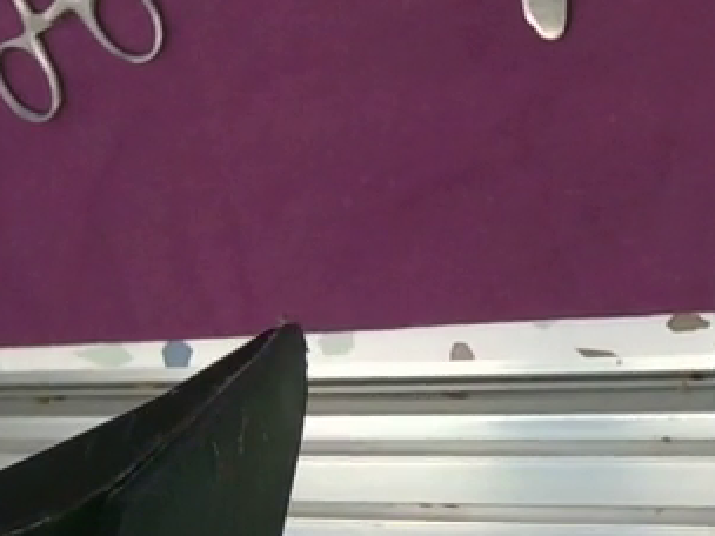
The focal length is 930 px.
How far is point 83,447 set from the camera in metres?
0.102

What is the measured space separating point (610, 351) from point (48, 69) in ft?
0.687

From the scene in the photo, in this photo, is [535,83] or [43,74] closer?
[535,83]

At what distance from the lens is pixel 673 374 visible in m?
0.295

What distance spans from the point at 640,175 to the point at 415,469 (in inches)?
5.64

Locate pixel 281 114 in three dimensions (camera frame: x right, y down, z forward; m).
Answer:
(-0.024, -0.050, 0.304)

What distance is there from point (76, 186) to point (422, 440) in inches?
5.98

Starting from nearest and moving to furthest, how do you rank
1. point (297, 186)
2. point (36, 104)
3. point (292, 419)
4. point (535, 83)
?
point (292, 419) → point (535, 83) → point (297, 186) → point (36, 104)

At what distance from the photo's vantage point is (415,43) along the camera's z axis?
27.8 centimetres

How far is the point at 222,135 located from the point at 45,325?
4.61 inches

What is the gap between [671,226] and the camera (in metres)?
0.273

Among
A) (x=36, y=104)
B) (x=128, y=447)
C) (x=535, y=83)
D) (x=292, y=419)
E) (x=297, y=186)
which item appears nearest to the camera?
(x=128, y=447)

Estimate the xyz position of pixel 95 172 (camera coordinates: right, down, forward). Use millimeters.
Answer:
(-89, -33, 340)

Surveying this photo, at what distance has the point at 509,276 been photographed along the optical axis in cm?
30.0

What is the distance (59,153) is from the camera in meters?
0.342

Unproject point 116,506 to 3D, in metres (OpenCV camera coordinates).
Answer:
(-0.020, 0.021, 0.085)

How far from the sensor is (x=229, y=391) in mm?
117

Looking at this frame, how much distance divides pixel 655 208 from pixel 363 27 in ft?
0.343

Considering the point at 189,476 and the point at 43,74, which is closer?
the point at 189,476

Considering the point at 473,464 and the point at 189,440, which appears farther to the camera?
the point at 473,464

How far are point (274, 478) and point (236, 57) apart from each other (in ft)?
0.641

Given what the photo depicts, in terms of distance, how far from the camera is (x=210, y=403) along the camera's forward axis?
11.3 centimetres

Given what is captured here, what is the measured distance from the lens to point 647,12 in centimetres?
25.0
